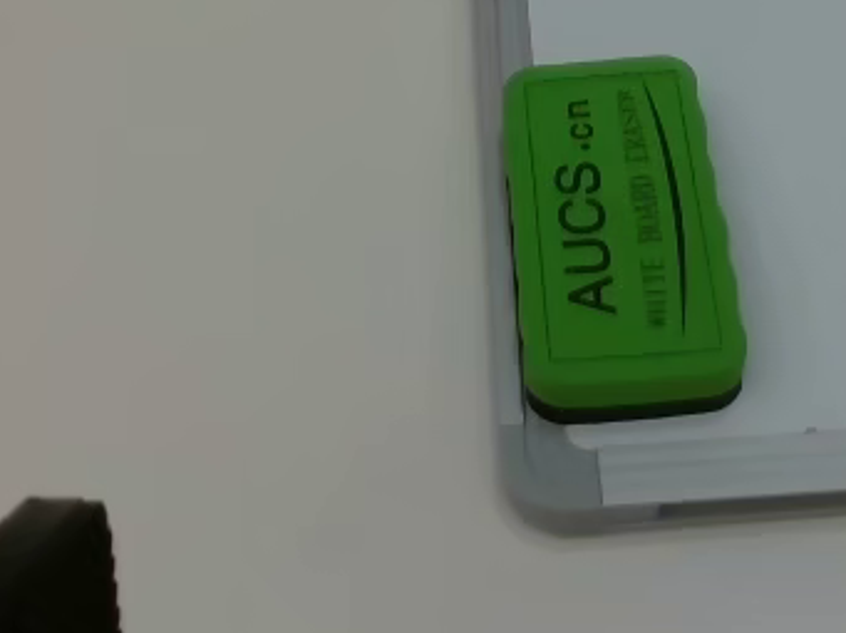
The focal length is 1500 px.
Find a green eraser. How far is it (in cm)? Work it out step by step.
Location: (631, 328)
Edge pixels: (515, 249), (725, 230)
Apparent size = √((725 − 515)² + (249 − 230)²) = 211 px
Actual size ≈ 5.7 cm
Distance from the camera = focal length × actual size / apparent size = 1500 × 5.7 / 211 = 40.5 cm
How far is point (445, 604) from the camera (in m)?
0.379
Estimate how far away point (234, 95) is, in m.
0.478
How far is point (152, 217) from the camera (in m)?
0.452
